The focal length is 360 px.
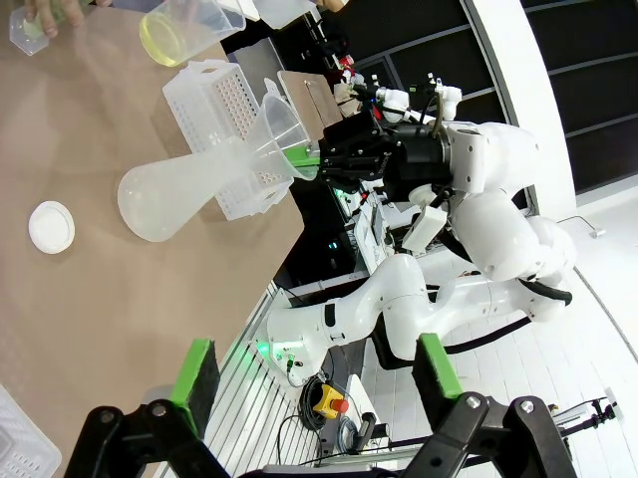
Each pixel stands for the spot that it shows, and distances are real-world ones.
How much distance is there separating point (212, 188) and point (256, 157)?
0.203 ft

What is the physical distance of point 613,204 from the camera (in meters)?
3.429

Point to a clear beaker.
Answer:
(198, 20)

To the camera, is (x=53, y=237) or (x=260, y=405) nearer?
(x=53, y=237)

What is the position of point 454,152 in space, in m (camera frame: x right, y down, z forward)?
(0.151, -0.102, 0.373)

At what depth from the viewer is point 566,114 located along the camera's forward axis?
11.197 ft

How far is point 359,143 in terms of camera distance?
1.221 ft

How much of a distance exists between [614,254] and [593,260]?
0.253 m

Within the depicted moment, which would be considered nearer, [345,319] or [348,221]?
[345,319]

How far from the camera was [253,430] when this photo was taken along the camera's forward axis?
706 mm

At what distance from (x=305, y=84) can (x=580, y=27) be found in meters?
3.630

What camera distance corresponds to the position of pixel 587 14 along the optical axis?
2709mm

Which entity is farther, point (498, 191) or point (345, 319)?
point (345, 319)

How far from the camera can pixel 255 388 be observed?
0.764 meters

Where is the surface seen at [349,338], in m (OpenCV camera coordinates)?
(0.074, 0.214, 0.812)

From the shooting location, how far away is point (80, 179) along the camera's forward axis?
0.349 meters

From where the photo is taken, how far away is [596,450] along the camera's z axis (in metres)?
1.408

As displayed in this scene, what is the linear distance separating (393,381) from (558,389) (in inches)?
57.69
